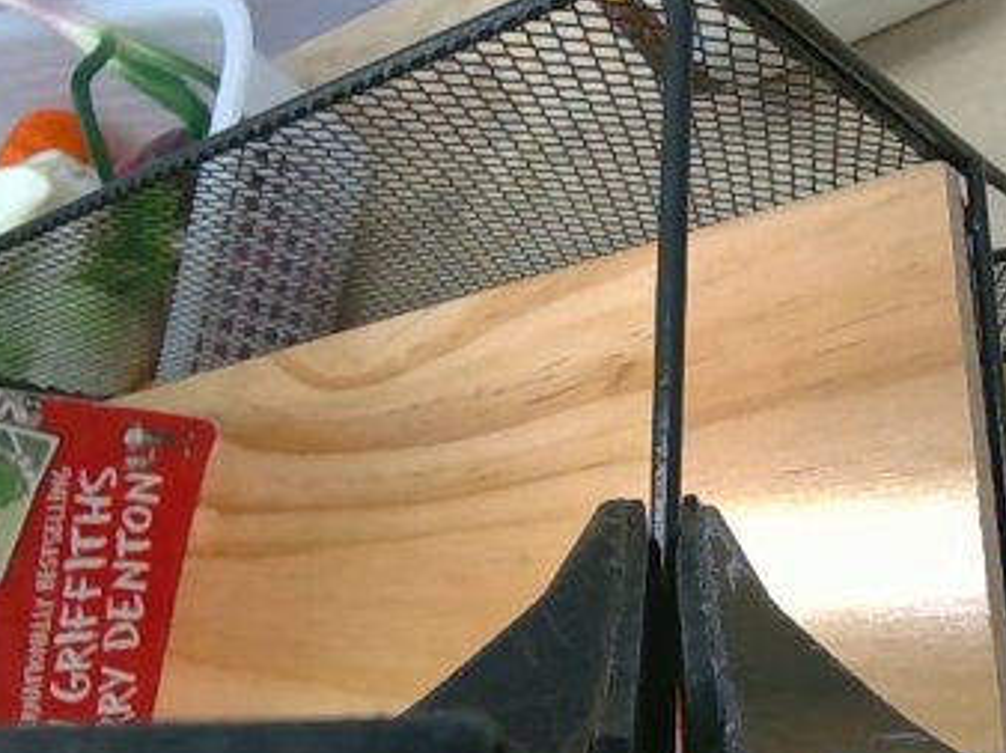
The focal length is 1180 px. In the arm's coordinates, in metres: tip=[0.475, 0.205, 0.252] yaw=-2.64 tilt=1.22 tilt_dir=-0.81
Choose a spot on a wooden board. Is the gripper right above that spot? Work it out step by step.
Wooden board: pixel (409, 471)
Going straight down, the gripper lands at: (891, 571)
Error right in the picture ≈ -0.121 m
Error up in the picture ≈ 0.031 m
Picture right, in the arm's axes = (cos(yaw), sin(yaw)) = (cos(-2.64), sin(-2.64)) = (-0.877, -0.481)
Picture up, in the arm's axes = (-sin(yaw), cos(yaw)) = (0.481, -0.877)
Move = error right × picture right + error up × picture up = -0.121 × (-0.877, -0.481) + 0.031 × (0.481, -0.877) = (0.121, 0.031) m
Target = tip + move = (0.475, 0.205) + (0.121, 0.031) = (0.596, 0.236) m
Length of the move = √(0.121² + 0.031²) = 0.125 m
Lined up (within 0.02 m)? 0.125 ≥ 0.02, so no
